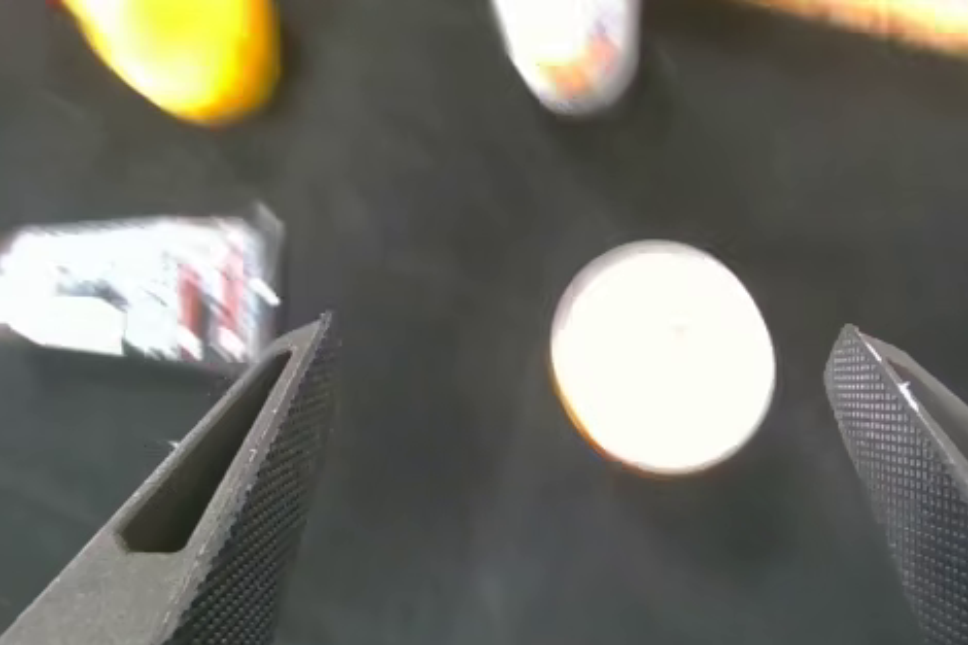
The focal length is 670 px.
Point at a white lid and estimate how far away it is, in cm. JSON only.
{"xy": [660, 347], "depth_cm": 18.5}
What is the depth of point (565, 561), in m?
0.27
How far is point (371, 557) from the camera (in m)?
0.29
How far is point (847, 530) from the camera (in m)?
0.26
